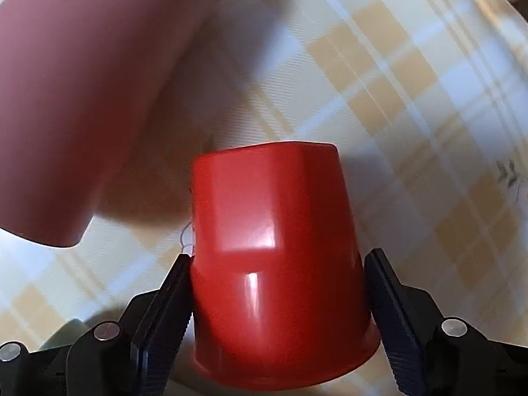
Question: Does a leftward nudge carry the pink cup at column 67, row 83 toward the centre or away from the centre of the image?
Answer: away from the centre

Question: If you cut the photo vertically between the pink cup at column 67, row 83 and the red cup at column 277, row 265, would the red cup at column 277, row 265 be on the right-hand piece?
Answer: yes

